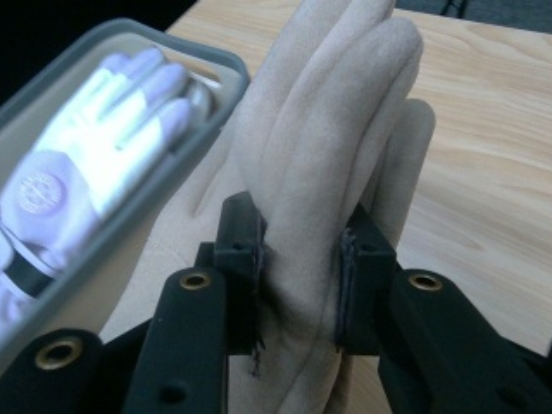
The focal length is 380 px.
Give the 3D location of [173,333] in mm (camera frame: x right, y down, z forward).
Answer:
(-16, 19, 56)

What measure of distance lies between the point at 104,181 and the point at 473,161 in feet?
0.817

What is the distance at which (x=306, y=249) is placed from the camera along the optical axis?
0.276ft

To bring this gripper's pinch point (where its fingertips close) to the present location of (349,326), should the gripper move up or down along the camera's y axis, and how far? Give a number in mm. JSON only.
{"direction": "down", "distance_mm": 17}

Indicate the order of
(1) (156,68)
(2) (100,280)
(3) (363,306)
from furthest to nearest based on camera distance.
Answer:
(1) (156,68), (2) (100,280), (3) (363,306)

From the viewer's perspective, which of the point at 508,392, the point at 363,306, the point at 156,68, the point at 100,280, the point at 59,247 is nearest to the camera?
the point at 508,392

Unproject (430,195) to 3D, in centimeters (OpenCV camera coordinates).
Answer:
(10.3, -0.7, 25.8)

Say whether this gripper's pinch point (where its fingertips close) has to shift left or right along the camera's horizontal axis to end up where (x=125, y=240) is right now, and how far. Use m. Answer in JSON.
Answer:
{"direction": "left", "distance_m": 0.087}

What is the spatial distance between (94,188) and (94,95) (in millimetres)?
78

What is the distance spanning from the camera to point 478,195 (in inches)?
9.85

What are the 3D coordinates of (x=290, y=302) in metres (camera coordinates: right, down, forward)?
(0.003, 0.022, 0.085)

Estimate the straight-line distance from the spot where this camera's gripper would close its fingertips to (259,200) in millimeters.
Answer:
21

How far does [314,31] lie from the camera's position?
0.093 m

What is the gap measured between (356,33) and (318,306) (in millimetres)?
64

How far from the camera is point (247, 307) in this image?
0.077m

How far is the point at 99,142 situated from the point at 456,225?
0.794 ft

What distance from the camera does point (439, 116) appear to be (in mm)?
288

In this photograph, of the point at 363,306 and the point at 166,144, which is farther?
the point at 166,144

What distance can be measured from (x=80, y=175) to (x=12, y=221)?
0.054m

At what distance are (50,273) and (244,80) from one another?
171mm

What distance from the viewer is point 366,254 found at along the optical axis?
0.075 m

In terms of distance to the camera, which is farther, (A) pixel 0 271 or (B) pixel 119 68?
(B) pixel 119 68

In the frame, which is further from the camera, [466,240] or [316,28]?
[466,240]

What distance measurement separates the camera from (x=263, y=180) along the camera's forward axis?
0.310 feet

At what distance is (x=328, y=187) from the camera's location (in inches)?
3.29

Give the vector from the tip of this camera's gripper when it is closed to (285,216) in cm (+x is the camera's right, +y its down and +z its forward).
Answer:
(0.1, -0.6, -2.8)

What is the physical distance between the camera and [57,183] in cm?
24.4
